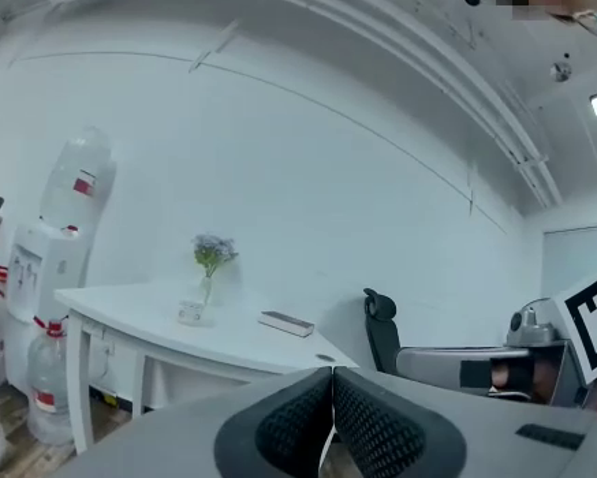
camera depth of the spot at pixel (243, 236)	1.13 meters.
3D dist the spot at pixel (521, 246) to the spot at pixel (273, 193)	3.23 meters.
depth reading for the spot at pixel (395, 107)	1.60 meters.
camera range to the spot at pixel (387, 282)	1.28 meters.
